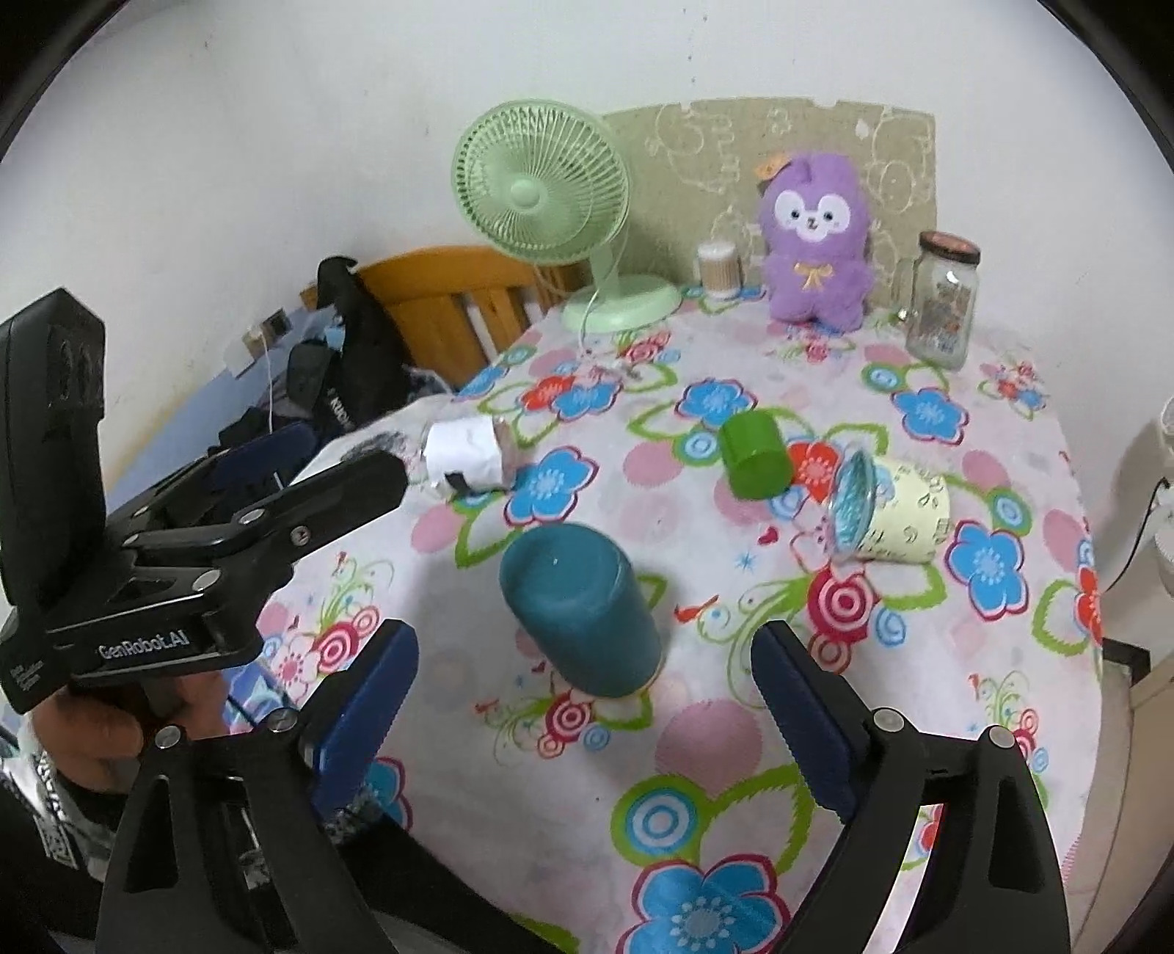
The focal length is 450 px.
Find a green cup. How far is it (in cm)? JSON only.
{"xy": [756, 456], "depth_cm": 29.2}
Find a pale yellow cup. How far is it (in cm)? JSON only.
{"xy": [888, 518], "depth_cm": 21.7}
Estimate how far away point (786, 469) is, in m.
0.297
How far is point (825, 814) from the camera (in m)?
0.169
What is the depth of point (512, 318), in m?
0.814
